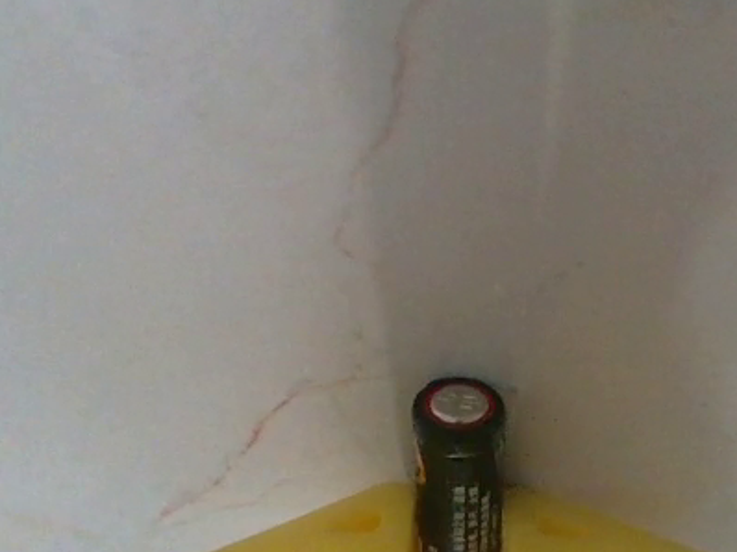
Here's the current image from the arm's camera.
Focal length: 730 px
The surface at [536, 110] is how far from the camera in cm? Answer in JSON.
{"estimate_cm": 6}
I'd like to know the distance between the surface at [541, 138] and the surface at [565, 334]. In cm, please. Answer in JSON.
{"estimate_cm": 2}
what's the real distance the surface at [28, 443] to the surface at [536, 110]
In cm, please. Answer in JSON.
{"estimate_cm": 8}
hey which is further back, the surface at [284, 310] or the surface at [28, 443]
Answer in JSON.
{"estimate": "surface at [28, 443]"}
